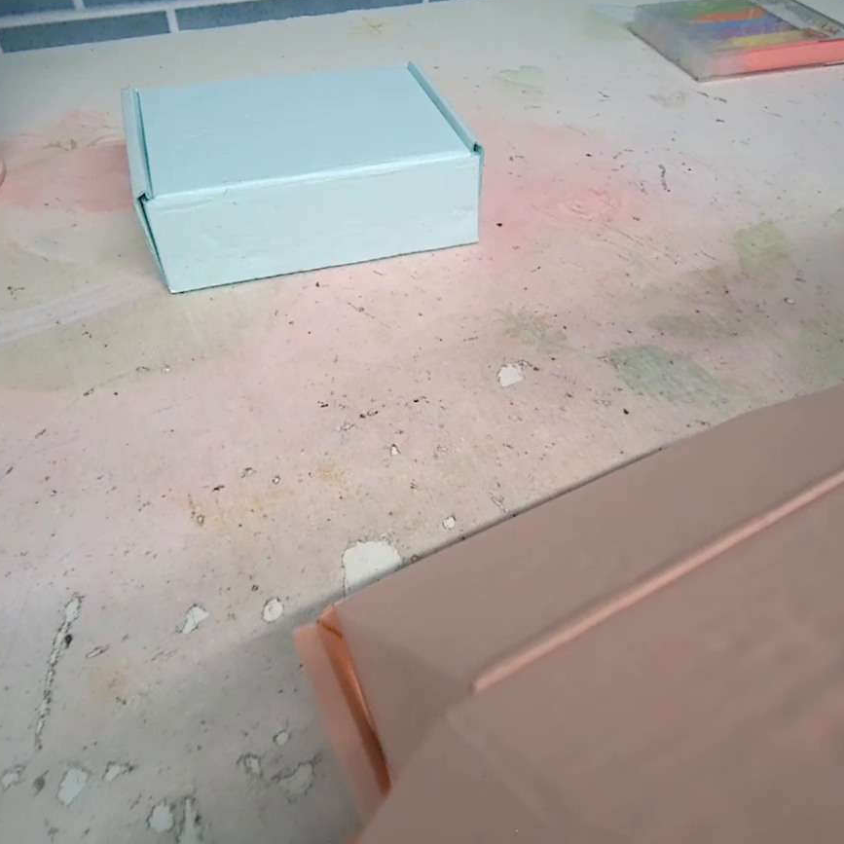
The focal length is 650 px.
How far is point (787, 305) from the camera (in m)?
0.314
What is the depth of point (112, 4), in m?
0.497
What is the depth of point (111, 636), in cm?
19.7
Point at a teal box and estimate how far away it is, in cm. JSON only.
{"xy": [311, 171], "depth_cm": 28.7}
